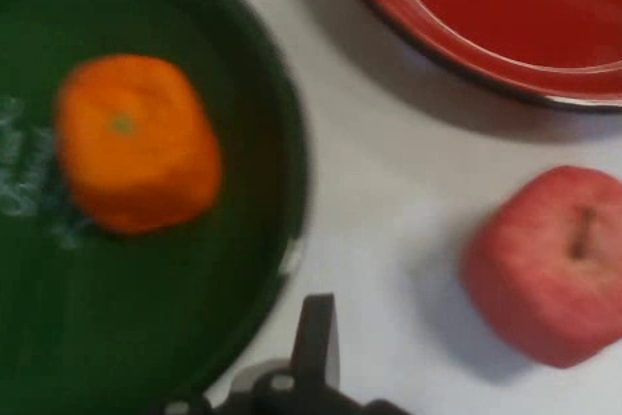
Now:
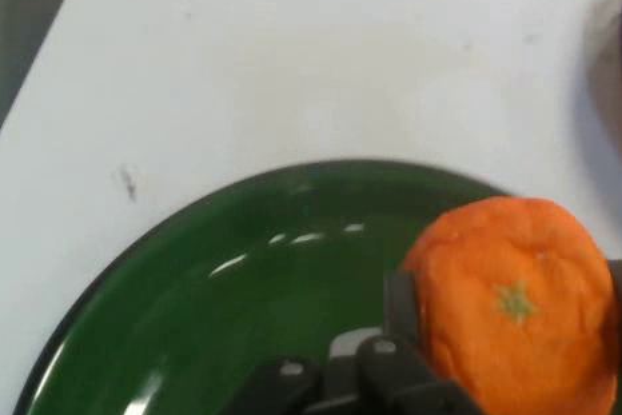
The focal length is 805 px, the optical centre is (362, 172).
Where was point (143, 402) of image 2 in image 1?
out of view
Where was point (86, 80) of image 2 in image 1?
out of view
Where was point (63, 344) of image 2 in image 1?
out of view
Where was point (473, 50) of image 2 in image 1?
out of view
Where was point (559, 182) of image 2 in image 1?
out of view
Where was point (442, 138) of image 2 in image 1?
out of view
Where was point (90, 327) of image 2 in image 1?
out of view
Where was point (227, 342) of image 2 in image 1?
out of view
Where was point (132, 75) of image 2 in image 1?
out of view
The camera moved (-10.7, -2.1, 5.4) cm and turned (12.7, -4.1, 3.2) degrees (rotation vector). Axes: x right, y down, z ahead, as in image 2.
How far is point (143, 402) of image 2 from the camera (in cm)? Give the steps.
In image 1: out of view, so can't triangulate
Depth ≈ 28.3 cm
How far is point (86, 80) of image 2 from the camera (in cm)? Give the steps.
In image 1: out of view, so can't triangulate
Depth ≈ 35.8 cm
